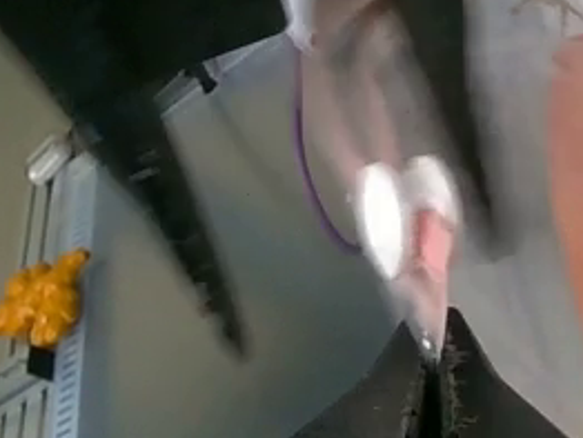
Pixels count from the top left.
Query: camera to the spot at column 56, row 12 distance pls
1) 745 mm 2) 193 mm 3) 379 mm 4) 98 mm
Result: 2) 193 mm
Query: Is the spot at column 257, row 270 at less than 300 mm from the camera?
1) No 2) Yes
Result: 1) No
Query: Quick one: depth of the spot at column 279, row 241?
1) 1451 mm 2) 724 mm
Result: 2) 724 mm
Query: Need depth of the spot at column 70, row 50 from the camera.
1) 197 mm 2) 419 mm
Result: 1) 197 mm
